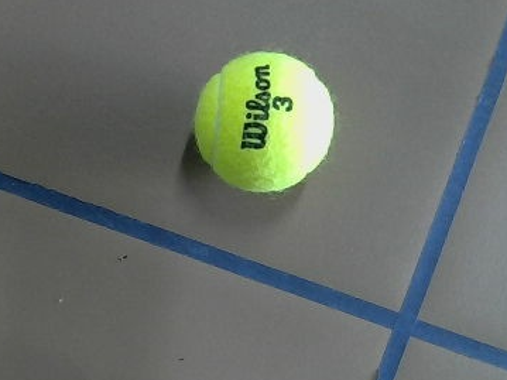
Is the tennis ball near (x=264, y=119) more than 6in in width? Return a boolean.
false
